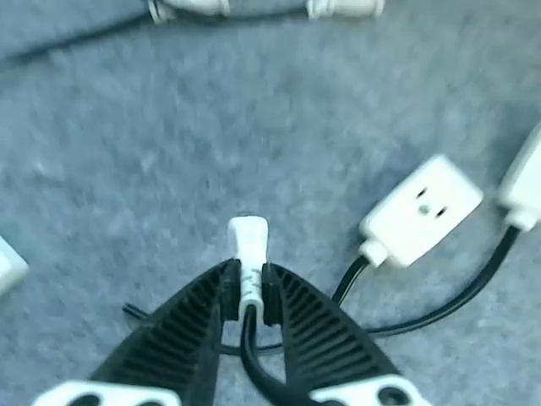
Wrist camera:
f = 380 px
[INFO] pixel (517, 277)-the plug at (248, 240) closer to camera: The plug at (248, 240).
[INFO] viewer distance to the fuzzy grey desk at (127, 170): 20.4 cm.
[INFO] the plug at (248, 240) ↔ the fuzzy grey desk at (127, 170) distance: 9.9 cm.
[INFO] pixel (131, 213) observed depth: 19.9 cm.
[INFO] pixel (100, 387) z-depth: 7.3 cm.
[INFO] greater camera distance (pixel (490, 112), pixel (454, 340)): Pixel (490, 112).
